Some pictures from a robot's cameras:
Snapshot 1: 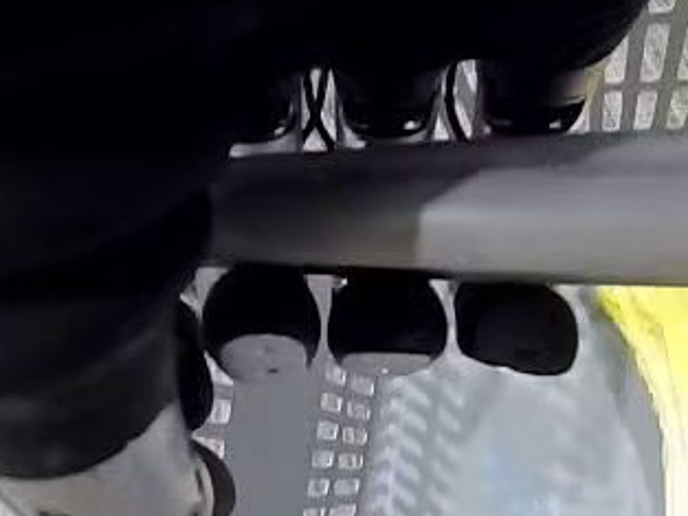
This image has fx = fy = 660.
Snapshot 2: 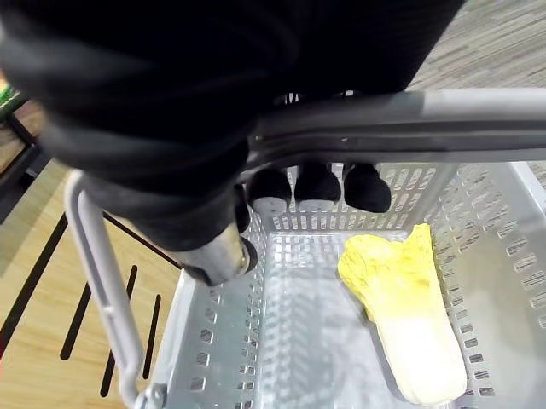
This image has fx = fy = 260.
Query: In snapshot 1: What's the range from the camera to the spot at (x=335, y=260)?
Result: approximately 98 mm
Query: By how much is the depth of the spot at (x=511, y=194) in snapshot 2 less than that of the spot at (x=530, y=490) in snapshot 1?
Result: 124 mm
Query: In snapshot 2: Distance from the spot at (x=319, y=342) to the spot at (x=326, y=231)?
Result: approximately 150 mm
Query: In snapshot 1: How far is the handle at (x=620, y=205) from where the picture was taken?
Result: approximately 83 mm
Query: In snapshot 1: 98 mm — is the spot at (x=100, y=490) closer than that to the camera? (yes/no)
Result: yes
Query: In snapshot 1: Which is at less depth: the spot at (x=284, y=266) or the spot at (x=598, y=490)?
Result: the spot at (x=284, y=266)
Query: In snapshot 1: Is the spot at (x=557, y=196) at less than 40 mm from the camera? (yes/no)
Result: no
